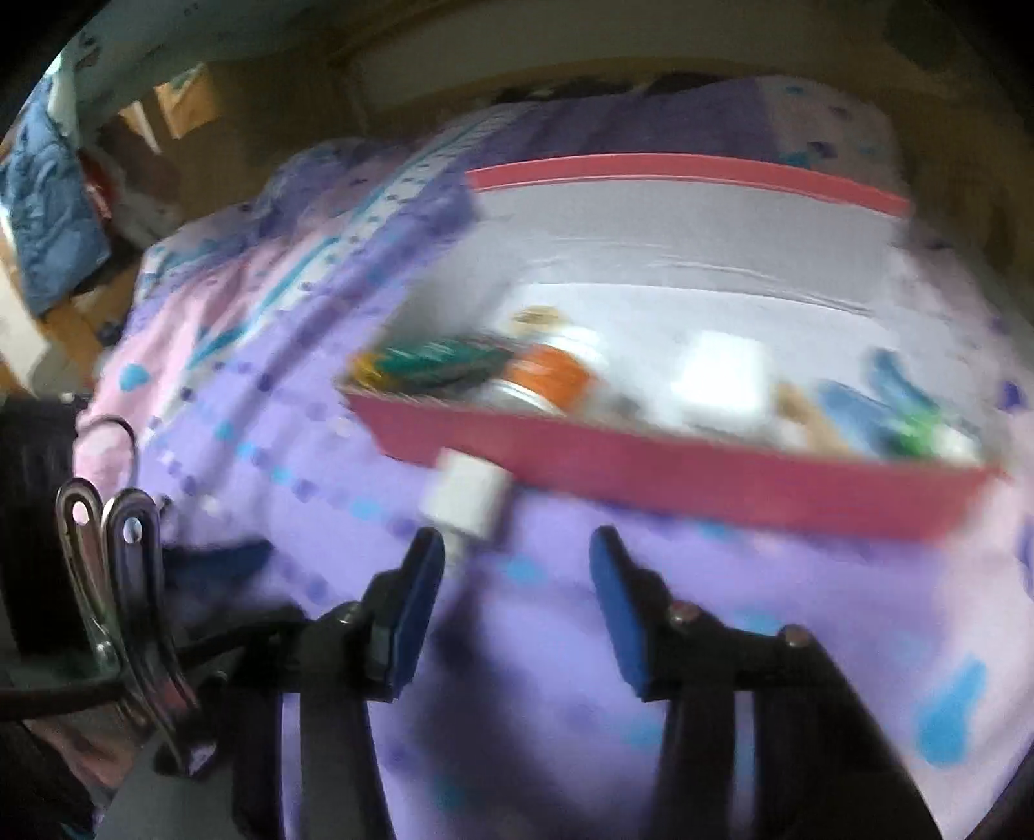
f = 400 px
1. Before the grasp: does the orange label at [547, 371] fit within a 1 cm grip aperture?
No.
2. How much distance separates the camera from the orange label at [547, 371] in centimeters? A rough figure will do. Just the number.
14
